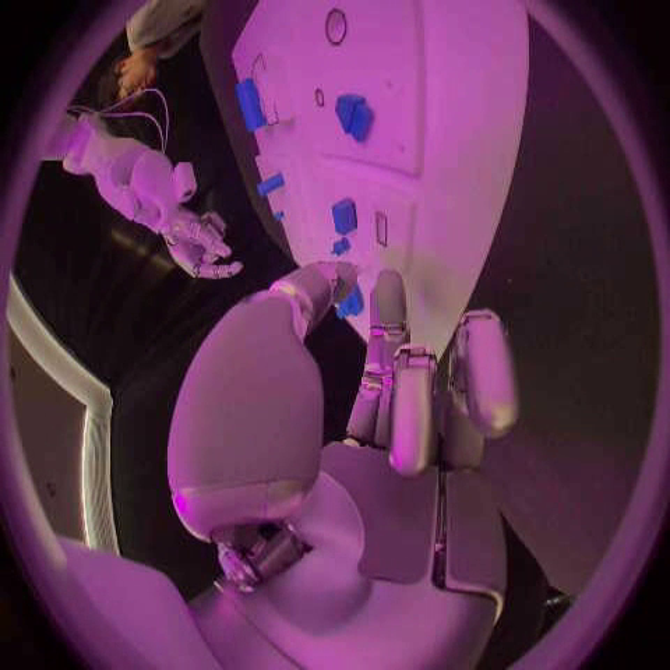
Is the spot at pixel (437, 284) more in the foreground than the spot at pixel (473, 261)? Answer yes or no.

no

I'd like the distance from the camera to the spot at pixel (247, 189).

47.8 cm

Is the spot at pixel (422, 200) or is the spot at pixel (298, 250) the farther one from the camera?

the spot at pixel (298, 250)

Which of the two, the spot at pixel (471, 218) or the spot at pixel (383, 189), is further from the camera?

the spot at pixel (383, 189)

